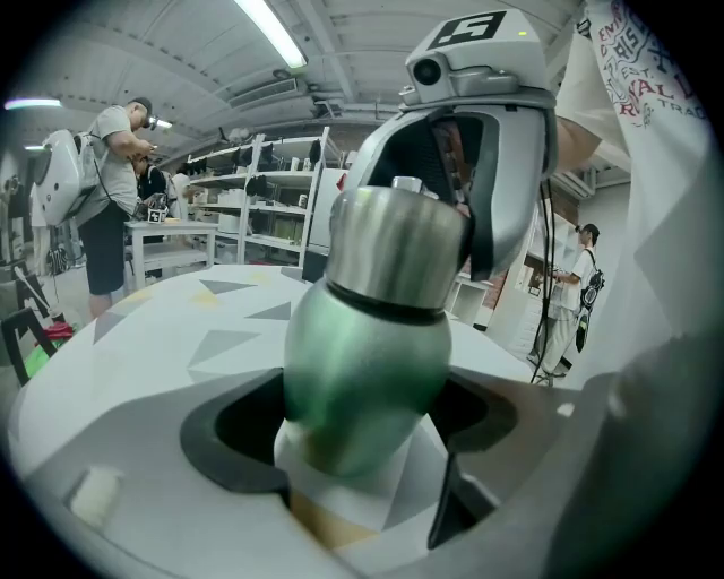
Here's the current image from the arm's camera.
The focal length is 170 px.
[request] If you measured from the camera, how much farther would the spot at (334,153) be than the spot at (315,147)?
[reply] Roughly 31.6cm farther from the camera.
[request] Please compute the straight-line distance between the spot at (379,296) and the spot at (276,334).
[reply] Roughly 15.5cm in a straight line.
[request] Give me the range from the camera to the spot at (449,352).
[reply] Roughly 7.2cm.
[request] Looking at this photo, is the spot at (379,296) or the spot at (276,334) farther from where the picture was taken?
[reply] I think the spot at (276,334).
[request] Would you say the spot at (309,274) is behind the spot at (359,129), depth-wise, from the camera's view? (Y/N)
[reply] N
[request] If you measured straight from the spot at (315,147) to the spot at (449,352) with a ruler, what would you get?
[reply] About 214.3cm, straight-line.
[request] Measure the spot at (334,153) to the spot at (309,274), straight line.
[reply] Roughly 220.3cm.
